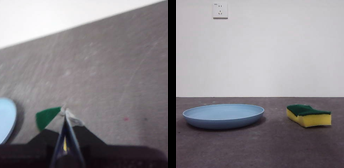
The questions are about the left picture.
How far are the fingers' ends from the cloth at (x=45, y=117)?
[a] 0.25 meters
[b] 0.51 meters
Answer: a
